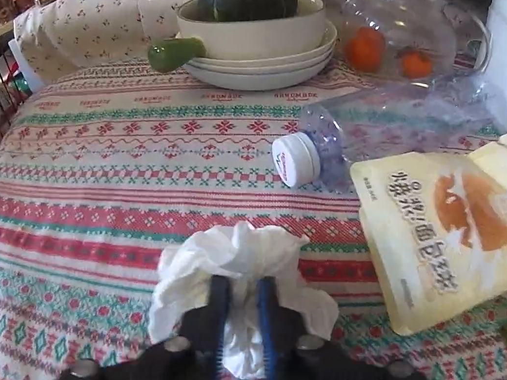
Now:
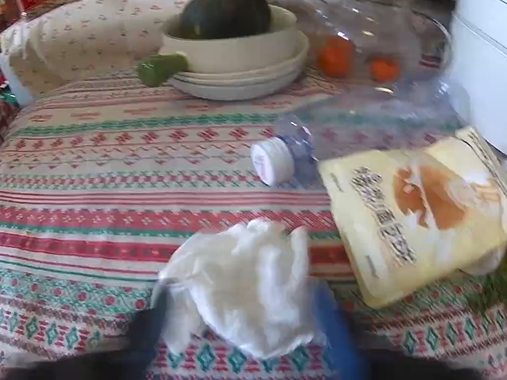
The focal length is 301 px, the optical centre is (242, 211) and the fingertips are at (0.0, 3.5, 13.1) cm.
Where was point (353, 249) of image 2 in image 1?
[386, 268]
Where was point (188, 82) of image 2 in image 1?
[204, 69]
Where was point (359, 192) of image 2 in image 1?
[396, 202]
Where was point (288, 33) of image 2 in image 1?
[315, 19]
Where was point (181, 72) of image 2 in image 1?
[197, 58]
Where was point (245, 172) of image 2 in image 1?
[264, 171]
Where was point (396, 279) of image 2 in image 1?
[434, 307]
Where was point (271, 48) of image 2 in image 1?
[296, 35]
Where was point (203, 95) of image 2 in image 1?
[220, 84]
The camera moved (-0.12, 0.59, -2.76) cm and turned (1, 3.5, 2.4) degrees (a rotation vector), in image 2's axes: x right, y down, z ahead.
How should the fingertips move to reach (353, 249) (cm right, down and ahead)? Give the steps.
In image 1: (386, 268)
Lens distortion: too large to triangulate
Depth ≈ 15.1 cm
Right of the camera ≈ 5.9 cm
Down from the camera ≈ 2.0 cm
Offset = (right, down, depth) − fingertips = (5.9, 2.0, 15.1) − (0.0, 3.5, 13.1) = (5.9, -1.5, 2.0) cm
Between the fingers? no
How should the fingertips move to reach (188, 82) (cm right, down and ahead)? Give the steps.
In image 1: (204, 69)
Lens distortion: too large to triangulate
Depth ≈ 27.5 cm
Right of the camera ≈ -5.4 cm
Down from the camera ≈ -12.8 cm
Offset = (right, down, depth) − fingertips = (-5.4, -12.8, 27.5) − (0.0, 3.5, 13.1) = (-5.4, -16.3, 14.4) cm
Between the fingers? no
